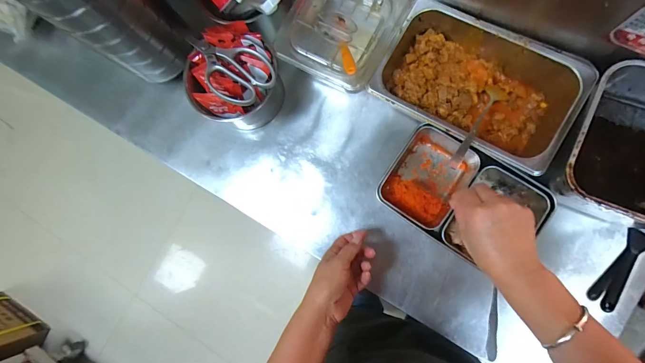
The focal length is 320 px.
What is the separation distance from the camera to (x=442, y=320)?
510 mm

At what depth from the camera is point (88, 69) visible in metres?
0.649

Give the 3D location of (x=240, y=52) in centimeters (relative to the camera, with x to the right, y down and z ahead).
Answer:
(-13.0, -20.4, 51.2)

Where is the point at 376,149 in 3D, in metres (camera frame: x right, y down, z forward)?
(0.092, -0.054, 0.555)

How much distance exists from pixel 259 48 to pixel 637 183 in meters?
0.563

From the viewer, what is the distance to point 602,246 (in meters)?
0.483

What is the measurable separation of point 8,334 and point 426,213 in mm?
1899

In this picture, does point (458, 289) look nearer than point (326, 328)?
No

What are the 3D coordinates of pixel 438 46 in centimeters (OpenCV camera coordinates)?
(17.7, -20.6, 49.5)

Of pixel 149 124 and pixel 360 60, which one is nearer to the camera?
pixel 360 60

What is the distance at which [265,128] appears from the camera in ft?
1.967

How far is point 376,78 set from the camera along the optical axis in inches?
18.35

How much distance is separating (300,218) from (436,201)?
0.737ft

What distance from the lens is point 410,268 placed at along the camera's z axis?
0.523m

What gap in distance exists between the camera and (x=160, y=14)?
1.714ft

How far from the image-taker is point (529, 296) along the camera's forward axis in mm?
325

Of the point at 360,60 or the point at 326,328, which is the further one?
the point at 360,60

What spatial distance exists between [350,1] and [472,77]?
0.218 meters

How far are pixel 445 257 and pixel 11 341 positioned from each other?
1.851 meters

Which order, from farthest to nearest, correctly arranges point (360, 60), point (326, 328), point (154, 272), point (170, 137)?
point (154, 272)
point (170, 137)
point (360, 60)
point (326, 328)

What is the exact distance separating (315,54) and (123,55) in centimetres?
33.0

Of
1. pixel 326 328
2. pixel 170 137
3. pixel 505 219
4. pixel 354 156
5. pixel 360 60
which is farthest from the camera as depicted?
pixel 170 137

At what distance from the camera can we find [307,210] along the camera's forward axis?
0.554m
